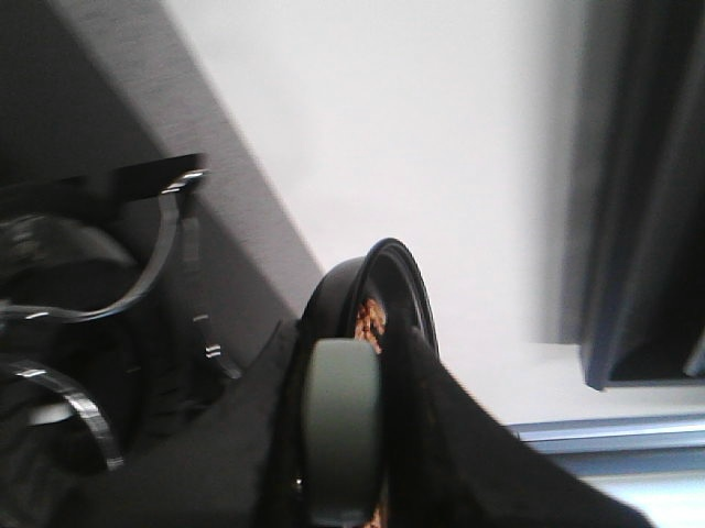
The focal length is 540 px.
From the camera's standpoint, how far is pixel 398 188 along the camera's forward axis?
527 millimetres

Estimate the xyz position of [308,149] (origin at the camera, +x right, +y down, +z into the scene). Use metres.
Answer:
(-0.040, -0.082, 0.488)

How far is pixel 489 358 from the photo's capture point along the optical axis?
85.4cm

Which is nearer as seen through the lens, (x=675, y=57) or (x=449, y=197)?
(x=675, y=57)

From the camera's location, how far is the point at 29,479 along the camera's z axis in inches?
7.38

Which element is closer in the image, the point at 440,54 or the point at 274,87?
the point at 440,54

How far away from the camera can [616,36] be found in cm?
38.0

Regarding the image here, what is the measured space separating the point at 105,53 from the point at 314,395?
0.286 m

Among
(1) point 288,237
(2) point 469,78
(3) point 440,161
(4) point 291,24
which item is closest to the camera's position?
(4) point 291,24

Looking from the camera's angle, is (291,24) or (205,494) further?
(291,24)

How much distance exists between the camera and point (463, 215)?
0.557 meters

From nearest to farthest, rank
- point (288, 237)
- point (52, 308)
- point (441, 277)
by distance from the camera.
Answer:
point (52, 308)
point (288, 237)
point (441, 277)

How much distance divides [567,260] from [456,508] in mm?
603

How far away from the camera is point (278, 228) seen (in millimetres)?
535

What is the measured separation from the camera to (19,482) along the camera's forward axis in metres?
0.185

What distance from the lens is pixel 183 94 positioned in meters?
0.387

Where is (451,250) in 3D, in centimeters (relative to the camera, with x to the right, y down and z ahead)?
(11.1, 1.2, 61.2)

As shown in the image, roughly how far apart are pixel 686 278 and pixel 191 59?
501mm

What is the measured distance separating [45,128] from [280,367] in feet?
0.724

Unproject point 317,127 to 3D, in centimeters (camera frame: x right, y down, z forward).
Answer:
(-3.1, -9.7, 46.5)

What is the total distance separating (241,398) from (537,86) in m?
0.395

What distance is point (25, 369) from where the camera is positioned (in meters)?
0.193

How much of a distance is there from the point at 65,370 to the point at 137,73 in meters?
0.198
